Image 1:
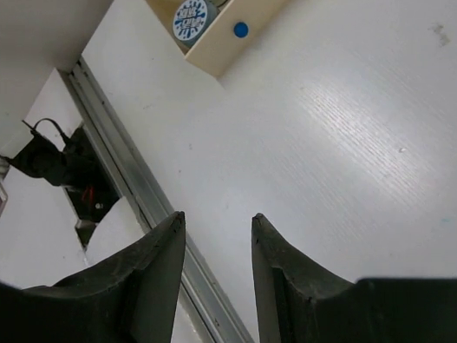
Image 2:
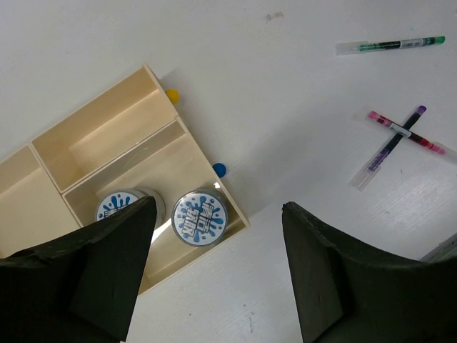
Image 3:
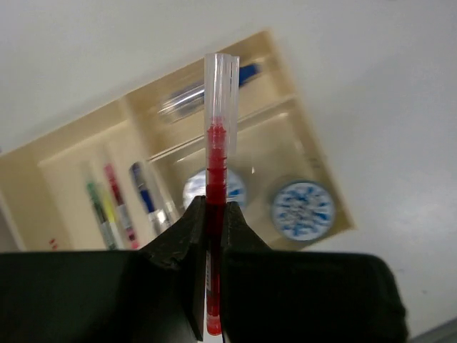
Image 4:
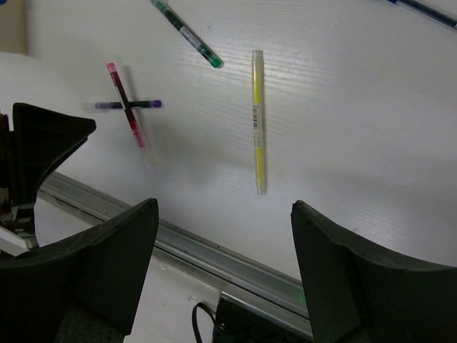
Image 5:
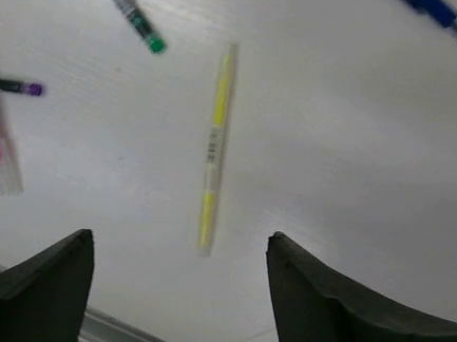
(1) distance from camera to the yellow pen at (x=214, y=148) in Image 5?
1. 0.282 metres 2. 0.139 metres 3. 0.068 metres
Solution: 1
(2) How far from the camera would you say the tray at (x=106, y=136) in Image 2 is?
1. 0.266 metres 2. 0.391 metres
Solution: 2
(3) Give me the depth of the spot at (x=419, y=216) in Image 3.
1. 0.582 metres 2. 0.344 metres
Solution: 2
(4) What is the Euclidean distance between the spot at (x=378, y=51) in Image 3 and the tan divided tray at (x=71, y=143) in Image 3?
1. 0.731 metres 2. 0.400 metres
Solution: 2
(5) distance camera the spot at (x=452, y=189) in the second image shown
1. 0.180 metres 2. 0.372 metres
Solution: 2
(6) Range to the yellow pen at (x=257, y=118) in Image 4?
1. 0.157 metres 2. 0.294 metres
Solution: 2
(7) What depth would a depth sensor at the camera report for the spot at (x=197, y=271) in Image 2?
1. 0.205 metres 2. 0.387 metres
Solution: 2
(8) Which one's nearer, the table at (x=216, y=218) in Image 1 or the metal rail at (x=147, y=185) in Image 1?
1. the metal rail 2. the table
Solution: 2
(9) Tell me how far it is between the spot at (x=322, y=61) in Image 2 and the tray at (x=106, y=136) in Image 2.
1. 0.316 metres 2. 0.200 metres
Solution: 1
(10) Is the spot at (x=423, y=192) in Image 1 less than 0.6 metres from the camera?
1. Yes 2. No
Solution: 1
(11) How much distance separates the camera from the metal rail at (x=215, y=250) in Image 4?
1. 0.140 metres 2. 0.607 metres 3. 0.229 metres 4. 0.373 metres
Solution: 4
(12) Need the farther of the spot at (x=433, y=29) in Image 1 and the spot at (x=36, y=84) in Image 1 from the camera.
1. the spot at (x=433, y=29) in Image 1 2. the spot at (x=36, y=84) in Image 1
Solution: 2
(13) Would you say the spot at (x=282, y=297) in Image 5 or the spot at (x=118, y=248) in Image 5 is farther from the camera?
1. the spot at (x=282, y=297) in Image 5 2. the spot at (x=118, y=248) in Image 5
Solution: 2
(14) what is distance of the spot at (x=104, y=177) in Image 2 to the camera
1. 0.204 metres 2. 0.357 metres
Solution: 2
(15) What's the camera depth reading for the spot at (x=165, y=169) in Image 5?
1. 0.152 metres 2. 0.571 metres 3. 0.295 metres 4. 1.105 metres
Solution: 3
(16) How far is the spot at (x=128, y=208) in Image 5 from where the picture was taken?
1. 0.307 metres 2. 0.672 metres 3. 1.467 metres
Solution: 1
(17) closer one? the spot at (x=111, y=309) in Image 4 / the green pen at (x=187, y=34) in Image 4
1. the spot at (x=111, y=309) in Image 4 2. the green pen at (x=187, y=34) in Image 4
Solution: 1
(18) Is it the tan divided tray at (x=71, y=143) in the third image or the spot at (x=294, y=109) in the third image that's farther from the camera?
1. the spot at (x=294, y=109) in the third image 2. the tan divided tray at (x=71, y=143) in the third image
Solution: 2
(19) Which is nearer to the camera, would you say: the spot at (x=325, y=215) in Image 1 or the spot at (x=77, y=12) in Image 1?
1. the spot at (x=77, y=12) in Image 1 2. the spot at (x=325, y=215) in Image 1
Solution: 2
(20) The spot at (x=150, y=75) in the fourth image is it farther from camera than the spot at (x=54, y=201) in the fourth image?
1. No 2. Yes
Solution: 1
